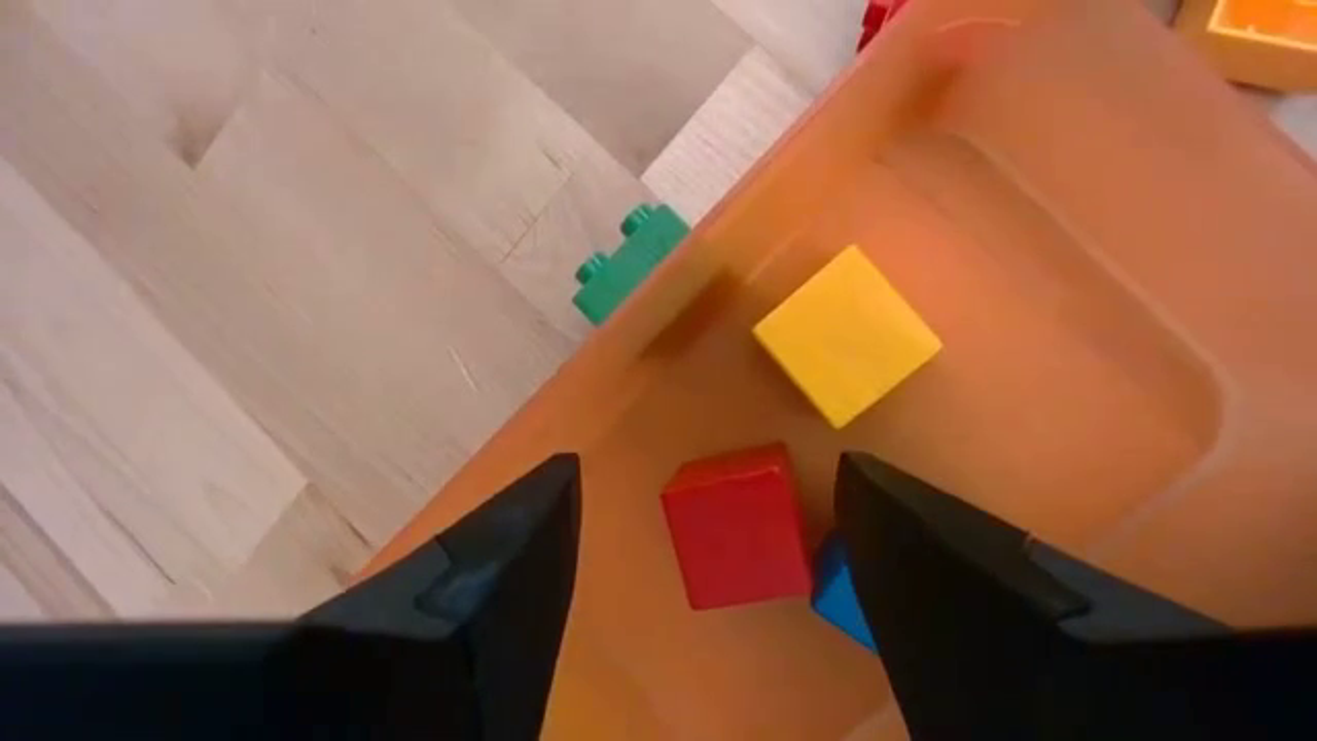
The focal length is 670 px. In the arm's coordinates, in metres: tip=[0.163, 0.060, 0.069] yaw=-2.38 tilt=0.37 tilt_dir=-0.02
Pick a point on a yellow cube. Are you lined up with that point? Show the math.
Yellow cube: pixel (844, 334)
Spot straight below the gripper: (770, 411)
Gap right in the image ~ 0.019 m
Gap up in the image ~ 0.022 m
Image right, in the arm's axes = (cos(yaw), sin(yaw)) = (cos(-2.38), sin(-2.38)) = (-0.724, -0.690)
Image up, in the arm's axes = (-sin(yaw), cos(yaw)) = (0.690, -0.724)
Move = gap right * image right + gap up * image up = 0.019 * (-0.724, -0.690) + 0.022 * (0.690, -0.724) = (0.001, -0.029) m
Target = tip + move = (0.163, 0.060) + (0.001, -0.029) = (0.164, 0.031) m
Length of the move = sqrt(0.001**2 + (-0.029)**2) = 0.029 m
Lined up (within 0.02 m)? 0.029 >= 0.02, so no
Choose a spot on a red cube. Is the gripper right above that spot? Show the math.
Red cube: pixel (735, 523)
Spot straight below the gripper: (770, 411)
Gap right in the image ~ -0.005 m
Gap up in the image ~ -0.021 m
Image right, in the arm's axes = (cos(yaw), sin(yaw)) = (cos(-2.38), sin(-2.38)) = (-0.724, -0.690)
Image up, in the arm's axes = (-sin(yaw), cos(yaw)) = (0.690, -0.724)
Move = gap right * image right + gap up * image up = -0.005 * (-0.724, -0.690) + (-0.021) * (0.690, -0.724) = (-0.011, 0.019) m
Target = tip + move = (0.163, 0.060) + (-0.011, 0.019) = (0.152, 0.079) m
Length of the move = sqrt((-0.011)**2 + 0.019**2) = 0.022 m
Lined up (within 0.02 m)? 0.022 >= 0.02, so no
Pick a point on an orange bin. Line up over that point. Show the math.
Orange bin: pixel (1071, 270)
Spot straight below the gripper: (770, 411)
Gap right in the image ~ 0.073 m
Gap up in the image ~ 0.037 m
Image right, in the arm's axes = (cos(yaw), sin(yaw)) = (cos(-2.38), sin(-2.38)) = (-0.724, -0.690)
Image up, in the arm's axes = (-sin(yaw), cos(yaw)) = (0.690, -0.724)
Move = gap right * image right + gap up * image up = 0.073 * (-0.724, -0.690) + 0.037 * (0.690, -0.724) = (-0.027, -0.077) m
Target = tip + move = (0.163, 0.060) + (-0.027, -0.077) = (0.136, -0.017) m
Length of the move = sqrt((-0.027)**2 + (-0.077)**2) = 0.082 m
Lined up already (within 0.02 m)? 0.082 >= 0.02, so no
